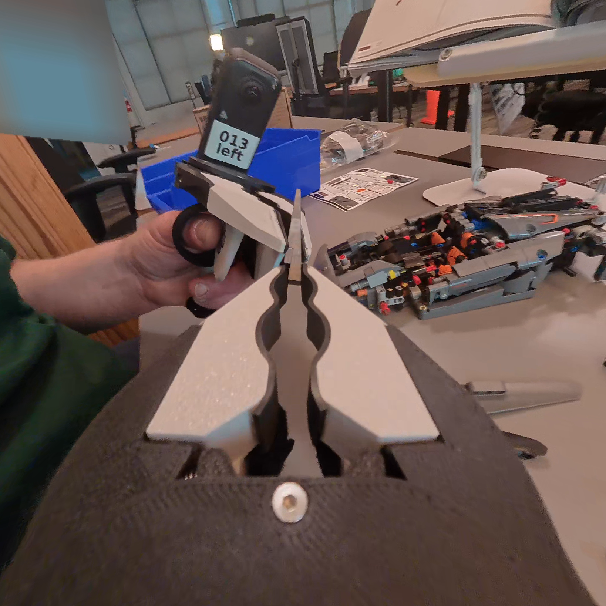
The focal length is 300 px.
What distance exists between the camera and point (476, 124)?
1.259ft

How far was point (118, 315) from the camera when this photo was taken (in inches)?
11.00

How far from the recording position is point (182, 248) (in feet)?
0.652

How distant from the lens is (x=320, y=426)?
0.076 m

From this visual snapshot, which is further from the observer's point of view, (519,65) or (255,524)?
(519,65)

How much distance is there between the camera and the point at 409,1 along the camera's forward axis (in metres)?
0.362

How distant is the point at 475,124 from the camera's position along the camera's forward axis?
0.382 m

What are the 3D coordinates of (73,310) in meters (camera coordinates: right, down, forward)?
(-0.213, 0.006, 0.269)

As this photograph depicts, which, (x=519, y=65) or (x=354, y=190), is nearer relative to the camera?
(x=519, y=65)

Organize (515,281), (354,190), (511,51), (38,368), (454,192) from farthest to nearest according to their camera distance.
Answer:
(354,190) > (454,192) > (511,51) > (515,281) > (38,368)

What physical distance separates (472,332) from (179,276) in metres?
0.253

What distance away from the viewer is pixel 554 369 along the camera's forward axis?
0.718ft

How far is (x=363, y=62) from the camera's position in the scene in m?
0.410

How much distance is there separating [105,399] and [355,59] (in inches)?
20.34

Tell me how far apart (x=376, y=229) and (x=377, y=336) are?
356 millimetres

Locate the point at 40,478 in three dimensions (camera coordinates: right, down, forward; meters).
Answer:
(-0.142, 0.095, 0.159)

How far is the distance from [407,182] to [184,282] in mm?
440

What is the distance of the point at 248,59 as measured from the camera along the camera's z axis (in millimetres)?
208

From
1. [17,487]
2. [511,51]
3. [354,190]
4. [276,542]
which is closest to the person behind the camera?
[276,542]

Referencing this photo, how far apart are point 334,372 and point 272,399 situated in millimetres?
18

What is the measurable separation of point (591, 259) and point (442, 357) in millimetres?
200

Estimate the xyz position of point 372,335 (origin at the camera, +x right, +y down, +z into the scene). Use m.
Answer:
(0.021, 0.010, 0.092)

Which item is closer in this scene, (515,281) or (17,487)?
(17,487)
